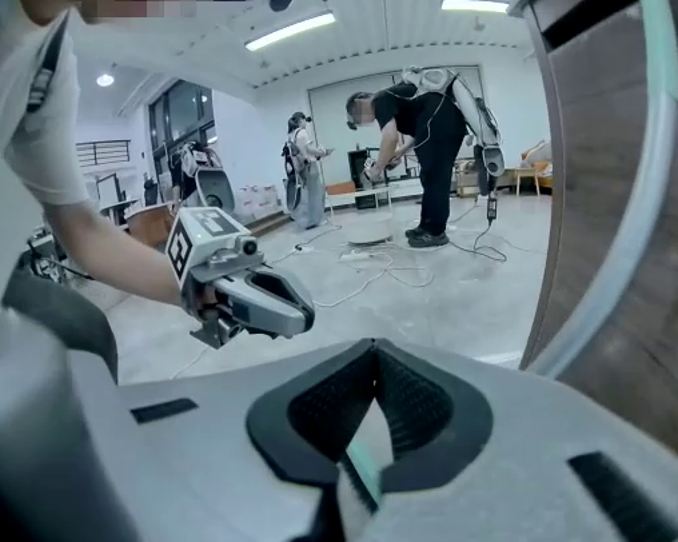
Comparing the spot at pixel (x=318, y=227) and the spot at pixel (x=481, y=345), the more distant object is the spot at pixel (x=318, y=227).
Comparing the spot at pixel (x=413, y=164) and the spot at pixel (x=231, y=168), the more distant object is the spot at pixel (x=231, y=168).
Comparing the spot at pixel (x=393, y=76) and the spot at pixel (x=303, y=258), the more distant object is the spot at pixel (x=393, y=76).
